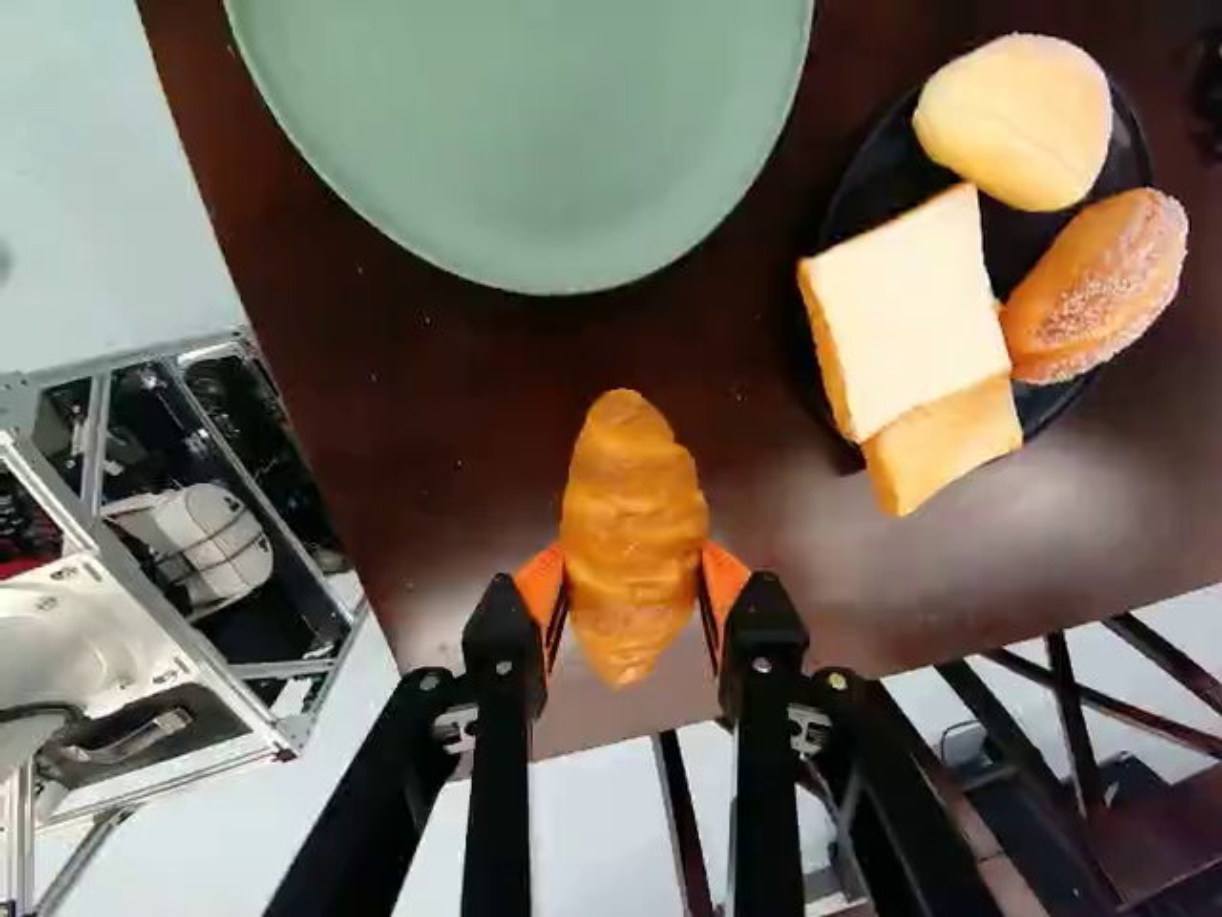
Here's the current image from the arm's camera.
Comparing how far the black plate and the pale bun located at (1016,115) are from the camera, the nearer is the pale bun.
To grasp the bread slice located at (902,304), the gripper must open about 10.8 centimeters.
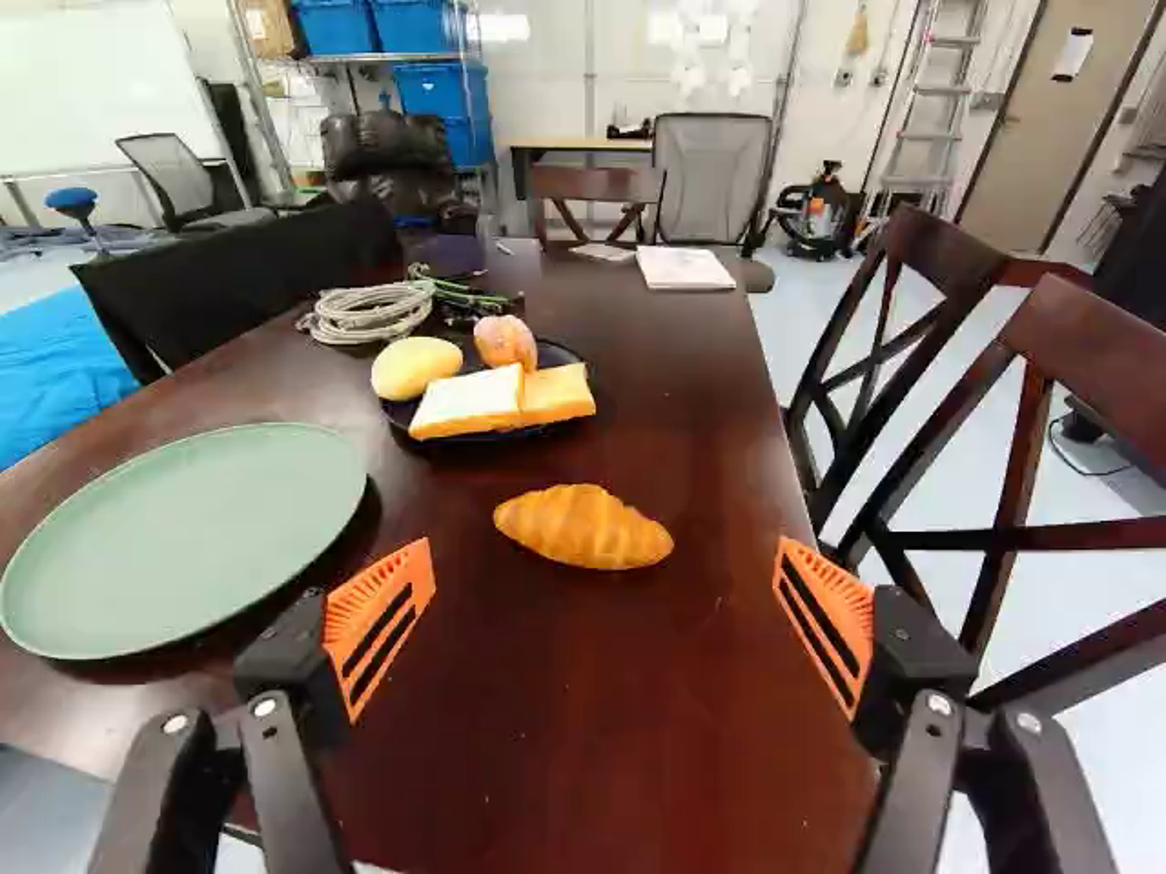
Comparing how far the golden croissant and the black plate located at (552,354) are from the camera, the nearer is the golden croissant.
To grasp the golden croissant, the gripper must open about 6.2 centimeters.
